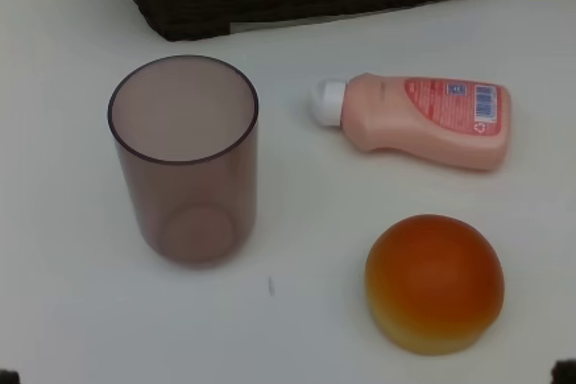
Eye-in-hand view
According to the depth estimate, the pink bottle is 17.7 inches from the camera.
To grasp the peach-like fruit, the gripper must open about 2.6 inches.
